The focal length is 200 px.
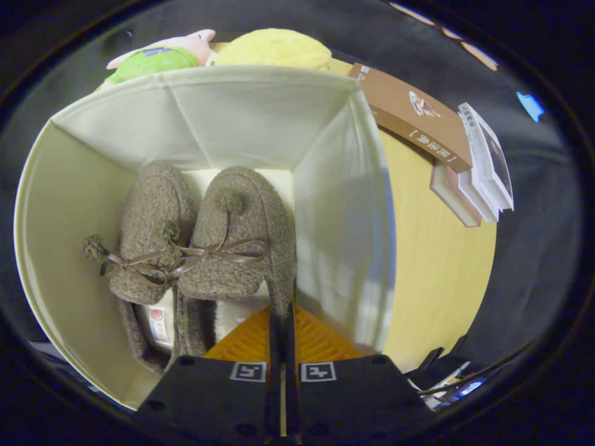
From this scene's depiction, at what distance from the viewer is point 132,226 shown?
0.436ft

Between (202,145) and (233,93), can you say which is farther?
(202,145)

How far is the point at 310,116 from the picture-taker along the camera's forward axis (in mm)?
122

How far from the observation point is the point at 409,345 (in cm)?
26.7

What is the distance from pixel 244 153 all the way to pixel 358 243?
0.136 metres

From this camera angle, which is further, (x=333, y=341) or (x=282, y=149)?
(x=282, y=149)

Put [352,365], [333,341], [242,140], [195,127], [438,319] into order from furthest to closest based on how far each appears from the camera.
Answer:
[438,319], [242,140], [195,127], [333,341], [352,365]

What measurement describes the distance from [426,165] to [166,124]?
40.4 cm

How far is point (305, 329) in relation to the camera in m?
0.105

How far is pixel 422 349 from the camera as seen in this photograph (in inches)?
10.89

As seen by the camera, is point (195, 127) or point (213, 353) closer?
point (213, 353)

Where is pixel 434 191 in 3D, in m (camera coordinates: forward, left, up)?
(0.317, -0.258, 0.070)

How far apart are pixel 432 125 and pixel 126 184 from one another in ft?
1.515

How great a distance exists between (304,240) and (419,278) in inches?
9.52

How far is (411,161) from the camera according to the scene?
0.308 meters

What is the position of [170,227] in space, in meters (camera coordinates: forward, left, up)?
(0.142, 0.103, -0.003)

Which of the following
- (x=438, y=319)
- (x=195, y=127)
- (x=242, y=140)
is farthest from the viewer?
(x=438, y=319)

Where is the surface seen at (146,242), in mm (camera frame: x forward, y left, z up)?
(129, 120, -17)

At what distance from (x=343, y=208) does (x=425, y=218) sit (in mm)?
265

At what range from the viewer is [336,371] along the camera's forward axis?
0.058 meters

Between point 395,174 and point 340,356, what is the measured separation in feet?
0.999

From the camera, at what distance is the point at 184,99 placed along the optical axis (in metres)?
0.088

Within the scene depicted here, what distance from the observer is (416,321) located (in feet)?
0.903
